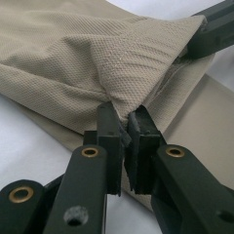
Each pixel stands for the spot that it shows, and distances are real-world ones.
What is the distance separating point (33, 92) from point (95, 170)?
0.248 feet

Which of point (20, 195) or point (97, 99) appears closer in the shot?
point (20, 195)

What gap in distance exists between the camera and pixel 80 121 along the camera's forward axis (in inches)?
4.81

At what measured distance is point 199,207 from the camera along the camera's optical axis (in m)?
0.052

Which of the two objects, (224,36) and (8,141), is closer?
(8,141)

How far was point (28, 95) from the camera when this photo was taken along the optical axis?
4.73 inches

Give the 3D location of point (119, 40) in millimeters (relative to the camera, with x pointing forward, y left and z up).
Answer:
(115, -1, 41)

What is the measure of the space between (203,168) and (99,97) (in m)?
0.069

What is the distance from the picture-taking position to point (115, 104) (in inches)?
4.05

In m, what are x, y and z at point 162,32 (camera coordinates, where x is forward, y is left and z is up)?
(0.131, -0.027, 0.051)

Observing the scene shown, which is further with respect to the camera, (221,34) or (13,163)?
(221,34)

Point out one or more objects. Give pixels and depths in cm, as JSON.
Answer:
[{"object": "elastic waistband", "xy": [134, 73], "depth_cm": 10.5}]

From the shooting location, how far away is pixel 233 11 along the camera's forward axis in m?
0.173

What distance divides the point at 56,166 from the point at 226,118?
137mm

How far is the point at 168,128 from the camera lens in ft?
0.508

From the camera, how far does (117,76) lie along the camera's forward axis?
10.4 centimetres

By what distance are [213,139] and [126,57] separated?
3.76 inches

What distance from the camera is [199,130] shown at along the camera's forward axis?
0.163 m
